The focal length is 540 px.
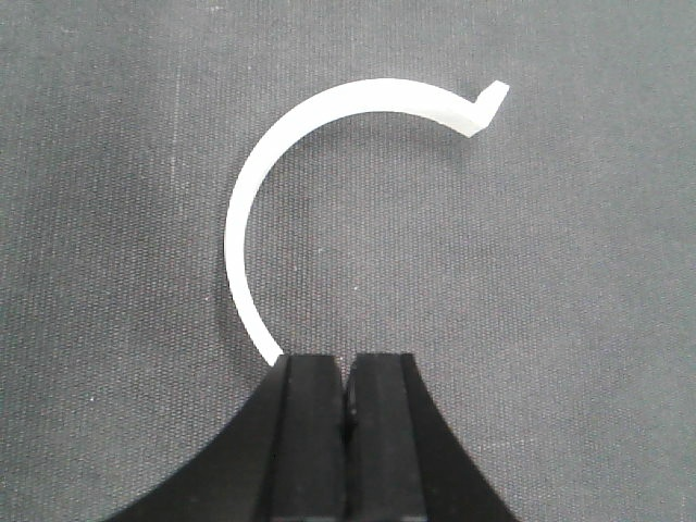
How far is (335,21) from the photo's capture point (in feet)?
0.892

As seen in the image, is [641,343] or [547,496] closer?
[547,496]

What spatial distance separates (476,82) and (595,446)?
186 mm

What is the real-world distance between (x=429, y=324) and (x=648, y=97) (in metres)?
0.176

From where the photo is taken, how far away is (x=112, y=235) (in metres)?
0.238

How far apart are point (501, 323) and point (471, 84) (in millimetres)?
122

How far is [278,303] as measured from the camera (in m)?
0.244

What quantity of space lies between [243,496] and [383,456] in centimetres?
2.2

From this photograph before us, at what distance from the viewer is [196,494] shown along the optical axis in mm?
65

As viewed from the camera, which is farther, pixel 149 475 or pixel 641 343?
pixel 641 343

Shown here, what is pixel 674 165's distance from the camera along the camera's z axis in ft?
0.946

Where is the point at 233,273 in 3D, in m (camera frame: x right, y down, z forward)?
(-0.044, 0.015, 0.227)

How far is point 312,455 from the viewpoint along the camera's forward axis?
77 millimetres

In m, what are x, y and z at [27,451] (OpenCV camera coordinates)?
(-0.125, 0.086, 0.218)

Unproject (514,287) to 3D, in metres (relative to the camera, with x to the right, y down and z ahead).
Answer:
(0.087, 0.024, 0.262)

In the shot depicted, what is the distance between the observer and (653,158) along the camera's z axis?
0.941 feet

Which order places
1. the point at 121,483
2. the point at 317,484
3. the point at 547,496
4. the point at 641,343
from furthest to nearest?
the point at 641,343 > the point at 547,496 > the point at 121,483 > the point at 317,484

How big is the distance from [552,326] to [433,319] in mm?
60

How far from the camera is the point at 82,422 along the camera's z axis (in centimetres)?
22.3

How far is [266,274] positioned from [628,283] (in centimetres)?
18.0

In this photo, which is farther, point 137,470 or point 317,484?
point 137,470

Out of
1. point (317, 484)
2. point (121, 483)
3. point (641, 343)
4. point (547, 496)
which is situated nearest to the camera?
point (317, 484)

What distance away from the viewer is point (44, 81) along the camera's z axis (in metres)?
0.246
